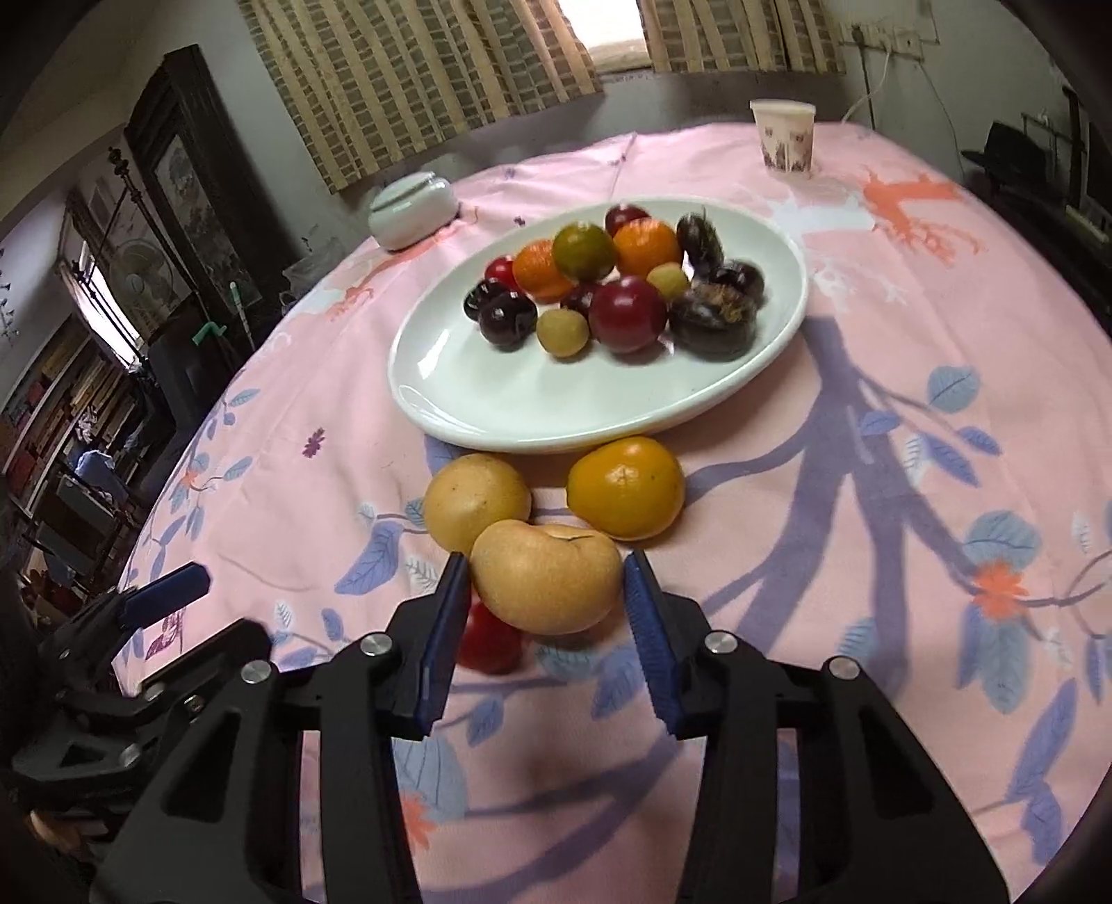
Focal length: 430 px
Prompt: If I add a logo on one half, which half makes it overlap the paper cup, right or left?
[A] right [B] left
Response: A

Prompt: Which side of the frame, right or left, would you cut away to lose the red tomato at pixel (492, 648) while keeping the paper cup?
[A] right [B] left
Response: B

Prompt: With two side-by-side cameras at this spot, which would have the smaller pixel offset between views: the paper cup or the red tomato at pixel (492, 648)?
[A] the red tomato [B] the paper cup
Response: B

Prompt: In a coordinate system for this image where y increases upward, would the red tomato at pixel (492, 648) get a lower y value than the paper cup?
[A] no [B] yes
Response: B

